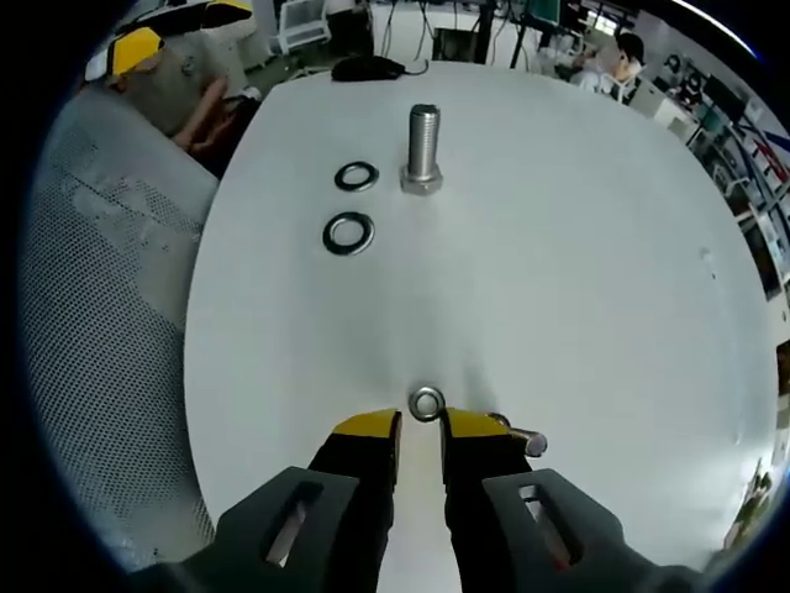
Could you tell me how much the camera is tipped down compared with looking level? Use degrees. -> 68
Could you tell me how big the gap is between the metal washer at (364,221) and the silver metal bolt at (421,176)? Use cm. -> 3.4
